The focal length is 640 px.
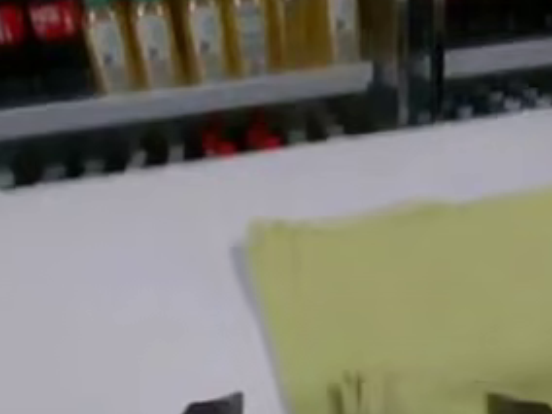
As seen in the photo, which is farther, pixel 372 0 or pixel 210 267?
pixel 372 0

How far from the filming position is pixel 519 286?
1.086 feet

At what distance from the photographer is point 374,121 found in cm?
109.0

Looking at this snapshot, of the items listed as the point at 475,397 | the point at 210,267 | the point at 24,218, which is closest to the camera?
the point at 475,397

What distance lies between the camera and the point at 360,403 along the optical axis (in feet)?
0.868

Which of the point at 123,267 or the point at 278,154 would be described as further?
the point at 278,154

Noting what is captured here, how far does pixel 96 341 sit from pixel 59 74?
0.750 metres

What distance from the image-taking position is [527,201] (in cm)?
41.3

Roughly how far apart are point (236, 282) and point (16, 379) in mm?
122

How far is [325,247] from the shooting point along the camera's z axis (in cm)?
38.2

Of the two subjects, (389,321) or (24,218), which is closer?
(389,321)

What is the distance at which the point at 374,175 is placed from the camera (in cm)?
47.1

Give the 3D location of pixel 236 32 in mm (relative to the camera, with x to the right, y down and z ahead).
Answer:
(-58, -266, 1000)

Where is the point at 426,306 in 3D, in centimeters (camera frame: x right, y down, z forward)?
(7.9, 5.2, 32.5)

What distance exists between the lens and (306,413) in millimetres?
265

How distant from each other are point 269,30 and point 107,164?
391mm

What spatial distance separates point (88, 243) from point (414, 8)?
2.225 ft

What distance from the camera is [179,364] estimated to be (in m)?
0.310

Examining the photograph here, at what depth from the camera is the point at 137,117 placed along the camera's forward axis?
1.004 metres

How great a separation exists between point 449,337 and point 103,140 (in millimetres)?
1042

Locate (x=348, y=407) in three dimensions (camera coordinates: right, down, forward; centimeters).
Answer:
(3.1, 8.5, 26.4)

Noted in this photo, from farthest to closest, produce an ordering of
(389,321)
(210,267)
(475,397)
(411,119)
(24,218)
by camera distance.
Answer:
(411,119), (24,218), (210,267), (389,321), (475,397)

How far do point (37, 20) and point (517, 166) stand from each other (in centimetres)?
74.7
